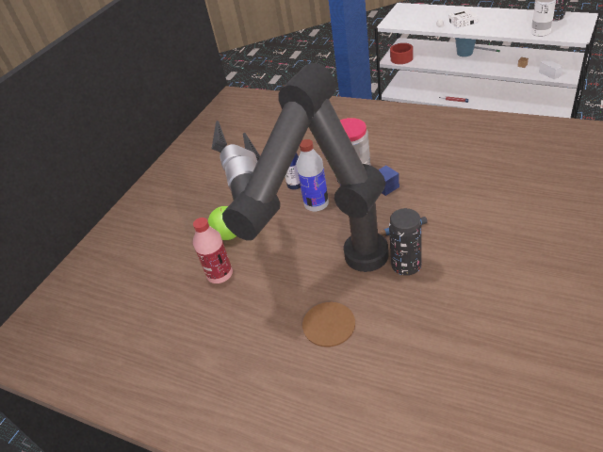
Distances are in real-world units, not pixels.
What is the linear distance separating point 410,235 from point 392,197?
277 millimetres

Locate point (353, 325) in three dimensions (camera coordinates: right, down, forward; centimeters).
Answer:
(10.0, 19.0, 104.7)

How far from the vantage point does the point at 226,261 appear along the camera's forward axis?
116.4cm

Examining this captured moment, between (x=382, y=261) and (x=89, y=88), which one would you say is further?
(x=89, y=88)

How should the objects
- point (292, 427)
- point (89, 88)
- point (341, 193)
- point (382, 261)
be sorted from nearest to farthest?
point (292, 427)
point (341, 193)
point (382, 261)
point (89, 88)

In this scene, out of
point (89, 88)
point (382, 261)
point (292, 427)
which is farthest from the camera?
point (89, 88)

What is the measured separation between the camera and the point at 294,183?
53.48 inches

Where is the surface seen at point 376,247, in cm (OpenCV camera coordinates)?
(15.5, 4.4, 113.1)

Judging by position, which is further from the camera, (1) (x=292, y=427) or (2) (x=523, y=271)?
(2) (x=523, y=271)

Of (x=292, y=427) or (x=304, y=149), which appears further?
(x=304, y=149)

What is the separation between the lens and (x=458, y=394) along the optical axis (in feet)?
3.018

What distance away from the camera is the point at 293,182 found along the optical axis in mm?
1356

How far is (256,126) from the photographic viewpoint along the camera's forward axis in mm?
1610

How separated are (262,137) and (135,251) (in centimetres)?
50.2

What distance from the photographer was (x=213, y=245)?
111.2 cm

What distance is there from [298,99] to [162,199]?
63.6cm

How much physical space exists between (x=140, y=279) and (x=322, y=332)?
448 millimetres

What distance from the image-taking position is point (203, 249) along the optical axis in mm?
1110

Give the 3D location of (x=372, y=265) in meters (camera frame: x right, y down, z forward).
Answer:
(0.146, 0.080, 1.125)

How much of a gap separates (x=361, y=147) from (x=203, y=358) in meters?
0.584

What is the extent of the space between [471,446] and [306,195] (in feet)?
2.113

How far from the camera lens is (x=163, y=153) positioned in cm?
157.9

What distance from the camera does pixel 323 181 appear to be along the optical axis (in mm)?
1260
